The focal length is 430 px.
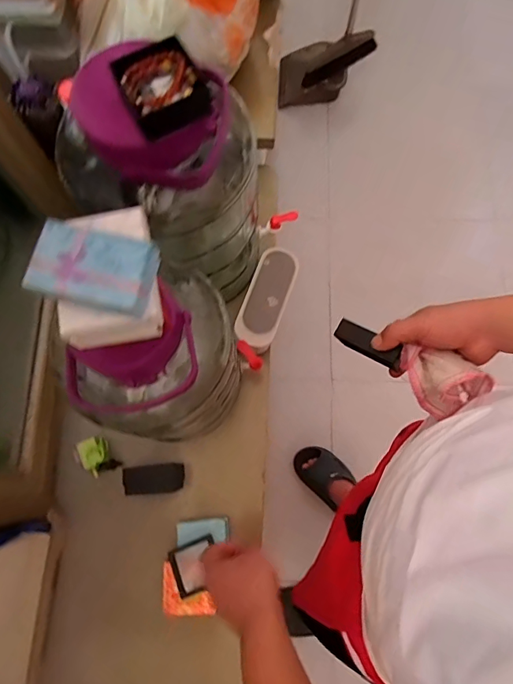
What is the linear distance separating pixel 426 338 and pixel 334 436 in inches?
36.61

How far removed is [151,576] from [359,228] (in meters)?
1.691

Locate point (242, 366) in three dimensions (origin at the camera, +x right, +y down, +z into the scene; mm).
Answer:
(-23, 40, 714)

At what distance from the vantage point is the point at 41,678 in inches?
25.21

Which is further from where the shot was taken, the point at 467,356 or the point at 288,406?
the point at 288,406

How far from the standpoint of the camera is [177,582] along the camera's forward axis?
2.099ft

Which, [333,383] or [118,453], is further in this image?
[333,383]

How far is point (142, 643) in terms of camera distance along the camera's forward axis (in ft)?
2.382

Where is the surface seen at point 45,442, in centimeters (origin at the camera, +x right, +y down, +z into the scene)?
(-32.7, 15.5, 67.2)

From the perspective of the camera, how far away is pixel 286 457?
133.4 cm

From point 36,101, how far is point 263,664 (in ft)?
2.584

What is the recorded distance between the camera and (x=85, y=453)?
0.686m

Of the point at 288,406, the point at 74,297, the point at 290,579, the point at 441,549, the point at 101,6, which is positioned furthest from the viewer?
the point at 288,406

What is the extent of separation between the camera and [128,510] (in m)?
0.768

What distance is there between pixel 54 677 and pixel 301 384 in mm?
924

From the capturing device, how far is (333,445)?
1.356 meters

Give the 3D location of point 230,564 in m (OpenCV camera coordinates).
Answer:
(-0.029, 0.251, 0.491)

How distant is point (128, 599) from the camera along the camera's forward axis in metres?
0.741

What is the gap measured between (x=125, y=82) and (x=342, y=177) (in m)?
1.604

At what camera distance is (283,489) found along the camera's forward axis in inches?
51.28

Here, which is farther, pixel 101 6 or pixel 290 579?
pixel 290 579

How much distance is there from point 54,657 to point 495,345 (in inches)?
30.05

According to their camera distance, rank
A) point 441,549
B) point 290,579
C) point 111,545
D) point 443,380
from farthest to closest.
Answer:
point 290,579 > point 111,545 > point 443,380 > point 441,549
